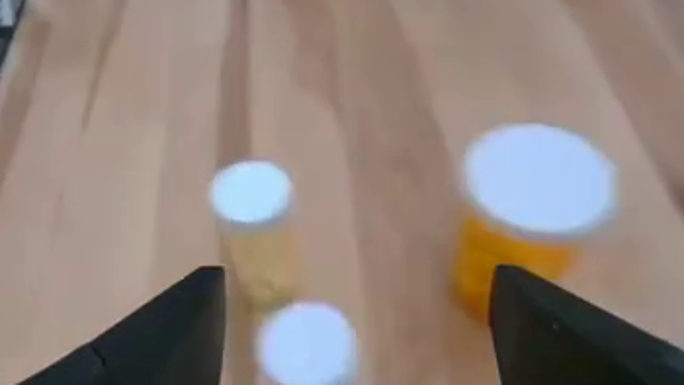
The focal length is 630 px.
Operator: Across the image, toward the wide bottle seen at (530, 225), which way does the pink bottle seen at (307, 374) need to go? Left or right?
Robot: Right
Operator: The pink bottle seen at (307, 374) won't move. To reach it, does the yellowish bottle seen at (251, 225) go up or down in the image?
Robot: Down
Operator: From the camera's view, to reach the yellowish bottle seen at (251, 225), which way must the wide bottle seen at (530, 225) travel horizontally?
Robot: Left
Operator: Hey, if I nudge the gripper 5 cm forward, are the fingertips going to end up short of the wide bottle seen at (530, 225)?
Robot: Yep
Operator: Would the fingertips go beyond being level with the pink bottle seen at (307, 374) if the gripper moved 7 cm the way it points?
Robot: Yep
Operator: Starting at the wide bottle seen at (530, 225) in the picture, would you move down or up to reach the pink bottle seen at (307, 374)?
Robot: Down
